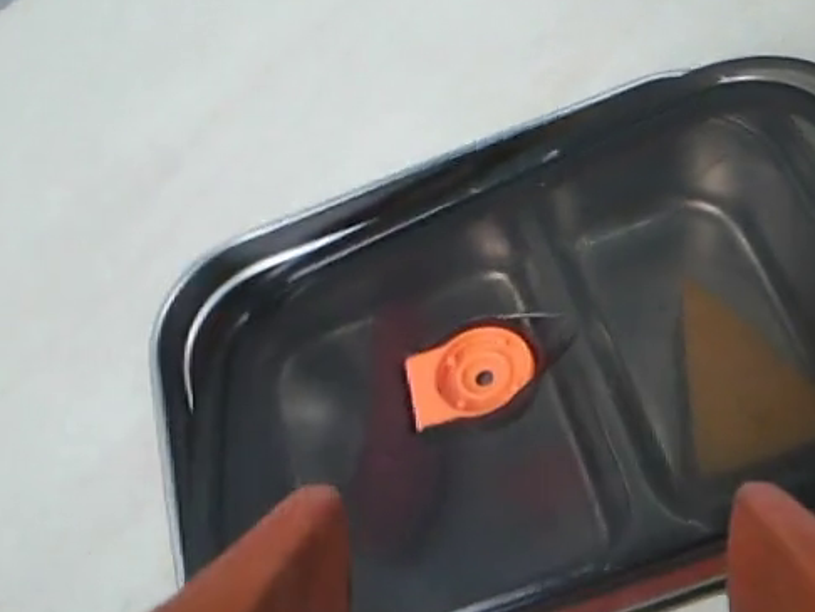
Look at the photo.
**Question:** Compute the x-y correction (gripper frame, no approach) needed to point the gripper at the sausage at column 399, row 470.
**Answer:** 1.9 inches to the left, 3.1 inches down.

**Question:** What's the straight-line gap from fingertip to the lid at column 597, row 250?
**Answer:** 8.2 inches.

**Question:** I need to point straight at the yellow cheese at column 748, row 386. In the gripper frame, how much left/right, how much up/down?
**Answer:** 3.0 inches to the right, 1.8 inches down.

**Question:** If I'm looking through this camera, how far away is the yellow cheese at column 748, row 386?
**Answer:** 11.2 inches.

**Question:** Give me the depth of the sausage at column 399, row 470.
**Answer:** 11.6 inches.

